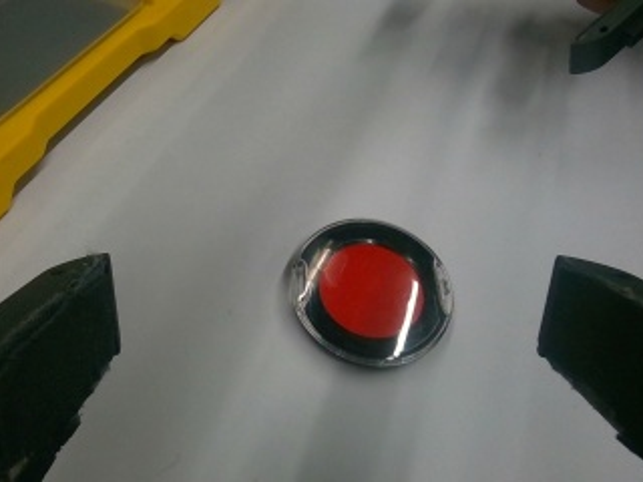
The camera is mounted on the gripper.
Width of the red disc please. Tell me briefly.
About 3.8 cm.
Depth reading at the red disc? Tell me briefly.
Close to 16.7 cm.
